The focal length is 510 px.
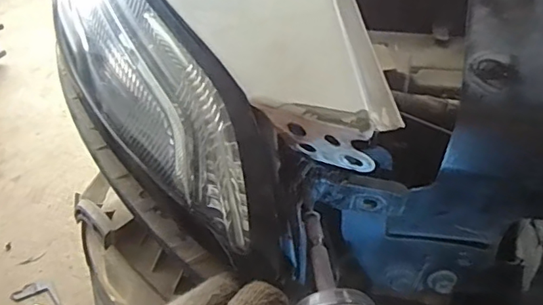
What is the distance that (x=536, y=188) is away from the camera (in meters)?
0.23

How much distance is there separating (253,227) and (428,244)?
0.348 feet

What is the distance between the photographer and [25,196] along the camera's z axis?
5.028ft

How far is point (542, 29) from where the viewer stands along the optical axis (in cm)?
23.8

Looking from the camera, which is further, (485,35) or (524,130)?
(485,35)

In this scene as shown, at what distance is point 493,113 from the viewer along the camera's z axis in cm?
21.7

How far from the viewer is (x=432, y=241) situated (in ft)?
0.87

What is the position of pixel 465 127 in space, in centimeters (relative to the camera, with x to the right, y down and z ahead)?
(8.0, -0.9, 22.1)

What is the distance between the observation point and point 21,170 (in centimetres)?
162.9

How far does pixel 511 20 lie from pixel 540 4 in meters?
0.02

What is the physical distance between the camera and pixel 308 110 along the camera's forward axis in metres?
0.20

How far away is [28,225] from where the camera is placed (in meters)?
1.44

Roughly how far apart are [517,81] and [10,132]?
1801 millimetres

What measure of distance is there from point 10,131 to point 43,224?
469 mm

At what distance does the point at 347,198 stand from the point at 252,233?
5.4 centimetres

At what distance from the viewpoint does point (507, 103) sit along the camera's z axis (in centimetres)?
21.8

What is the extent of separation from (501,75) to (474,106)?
0.79 inches

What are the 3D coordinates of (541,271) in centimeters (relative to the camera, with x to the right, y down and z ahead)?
(12.8, 5.8, 24.6)

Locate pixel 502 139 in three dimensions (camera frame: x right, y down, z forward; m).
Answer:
(0.095, -0.004, 0.219)
